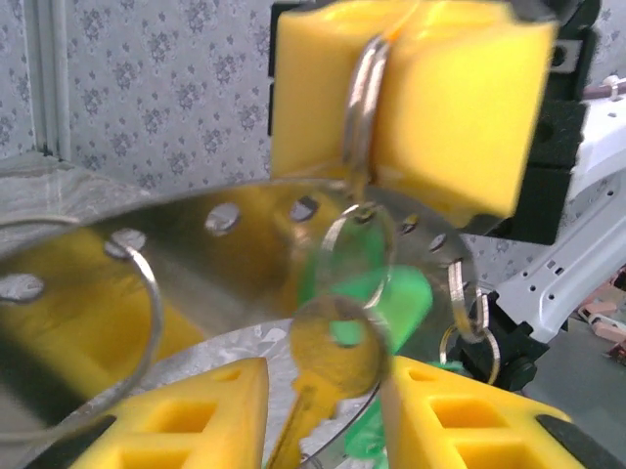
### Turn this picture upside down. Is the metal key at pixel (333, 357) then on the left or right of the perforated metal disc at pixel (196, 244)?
left

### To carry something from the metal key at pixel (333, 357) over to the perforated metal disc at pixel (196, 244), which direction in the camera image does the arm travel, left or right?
left

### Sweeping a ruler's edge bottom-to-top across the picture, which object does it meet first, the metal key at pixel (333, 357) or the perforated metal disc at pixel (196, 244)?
the metal key

